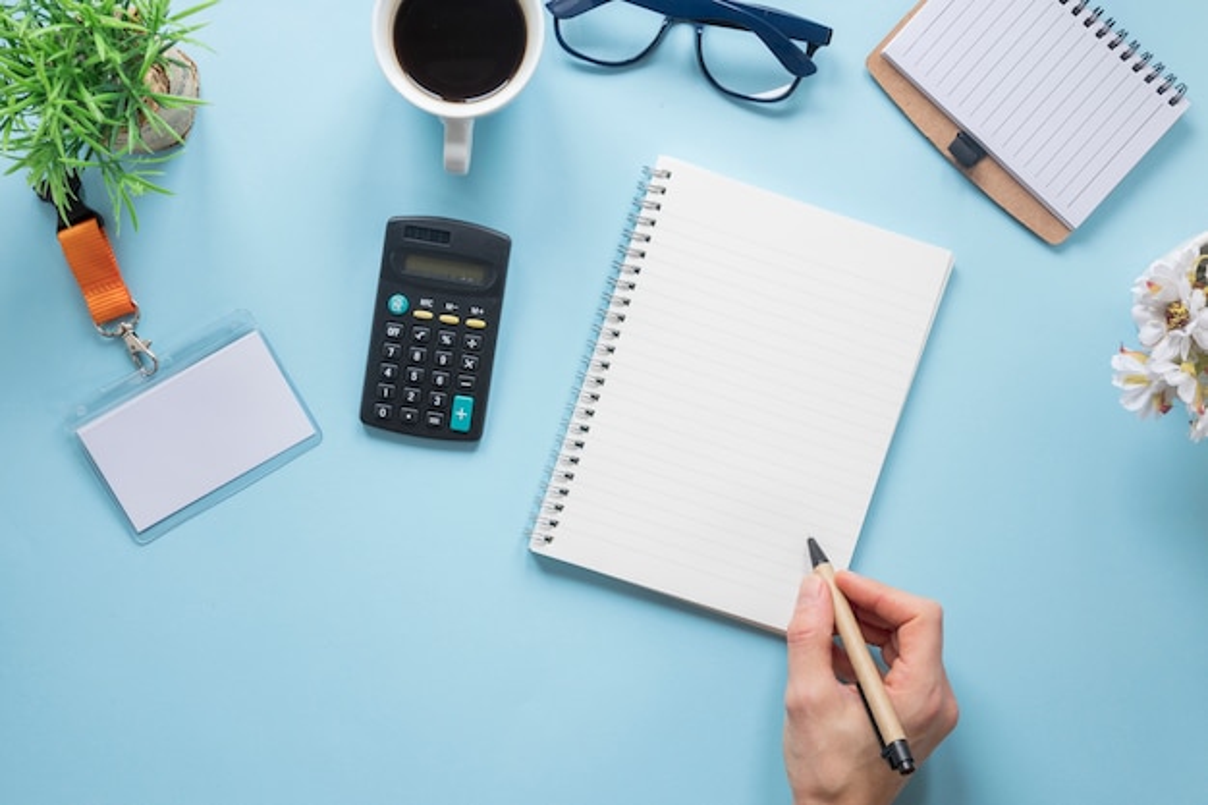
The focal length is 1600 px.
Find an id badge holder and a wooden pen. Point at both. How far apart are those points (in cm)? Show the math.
Id badge holder: pixel (193, 427), depth ~ 82.4 cm
Wooden pen: pixel (865, 672), depth ~ 77.7 cm
Offset across the image ~ 35.7 cm
Depth offset = 82.4 - 77.7 = 4.7 cm
Straight-line distance = sqrt(offset across the image**2 + depth offset**2) = sqrt(35.7**2 + 4.7**2) = 36.0 cm
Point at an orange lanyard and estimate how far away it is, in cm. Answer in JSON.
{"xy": [103, 280], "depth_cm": 81.0}
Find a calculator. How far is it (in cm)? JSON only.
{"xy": [435, 329], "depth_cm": 82.4}
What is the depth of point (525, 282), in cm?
83.5
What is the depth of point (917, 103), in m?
0.836
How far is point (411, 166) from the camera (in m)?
0.830
